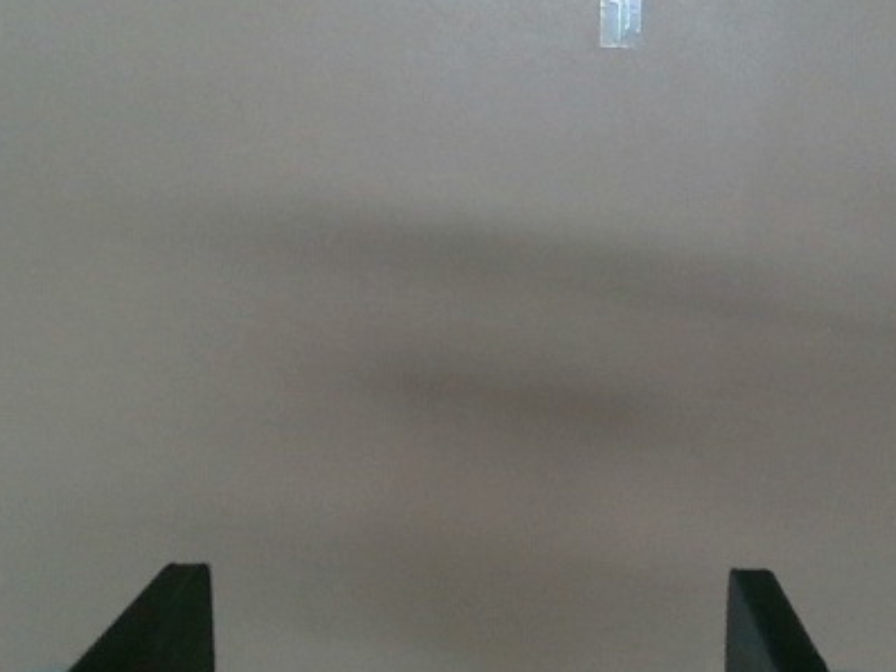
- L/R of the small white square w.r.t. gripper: Right.
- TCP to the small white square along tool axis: 14.5 in.
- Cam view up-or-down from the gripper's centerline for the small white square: Up.
